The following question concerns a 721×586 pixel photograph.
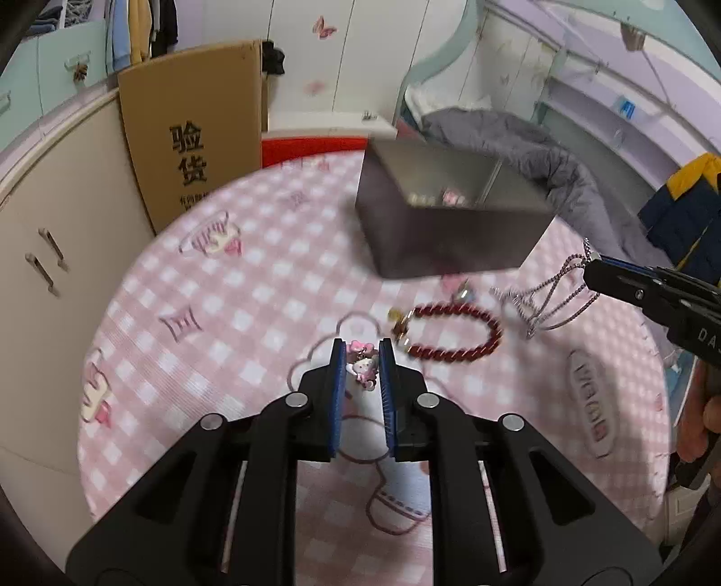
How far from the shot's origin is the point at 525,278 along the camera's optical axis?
22.4 centimetres

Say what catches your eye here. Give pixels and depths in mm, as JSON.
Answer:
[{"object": "pink checked tablecloth", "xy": [253, 289], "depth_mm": 172}]

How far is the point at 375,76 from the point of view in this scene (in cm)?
123.8

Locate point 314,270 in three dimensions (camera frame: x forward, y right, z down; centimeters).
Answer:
(19.1, -3.4, -0.6)

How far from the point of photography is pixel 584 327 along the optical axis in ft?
0.650

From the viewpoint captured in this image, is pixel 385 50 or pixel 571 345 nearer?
pixel 571 345

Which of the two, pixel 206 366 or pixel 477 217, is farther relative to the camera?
pixel 477 217

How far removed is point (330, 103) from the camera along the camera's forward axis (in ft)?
4.305

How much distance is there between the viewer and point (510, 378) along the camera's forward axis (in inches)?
6.23

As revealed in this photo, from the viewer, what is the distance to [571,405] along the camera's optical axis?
14.7cm

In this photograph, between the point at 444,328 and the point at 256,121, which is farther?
the point at 256,121

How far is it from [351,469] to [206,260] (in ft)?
0.546

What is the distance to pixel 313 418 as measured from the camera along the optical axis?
0.247 ft

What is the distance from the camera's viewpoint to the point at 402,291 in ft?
0.629

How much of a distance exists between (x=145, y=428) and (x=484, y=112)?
1.699m

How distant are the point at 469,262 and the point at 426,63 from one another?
1589 mm

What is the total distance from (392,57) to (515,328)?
5.162 ft

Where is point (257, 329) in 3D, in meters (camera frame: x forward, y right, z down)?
(0.155, -0.063, 0.030)
